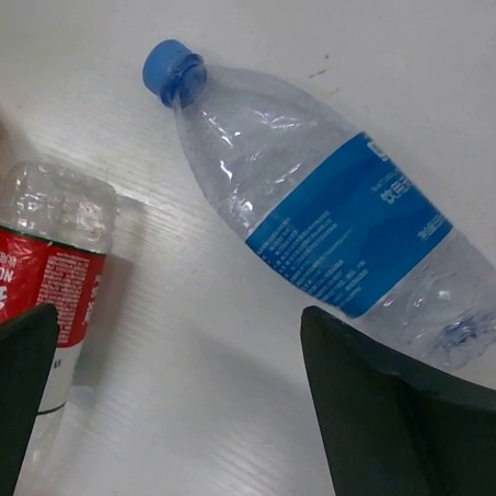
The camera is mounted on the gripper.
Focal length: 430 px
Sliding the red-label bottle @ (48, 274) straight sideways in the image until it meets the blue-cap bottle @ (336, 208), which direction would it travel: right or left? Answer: right
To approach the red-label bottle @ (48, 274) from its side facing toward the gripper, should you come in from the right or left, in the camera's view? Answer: right
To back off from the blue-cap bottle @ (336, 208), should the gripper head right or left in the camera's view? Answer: left
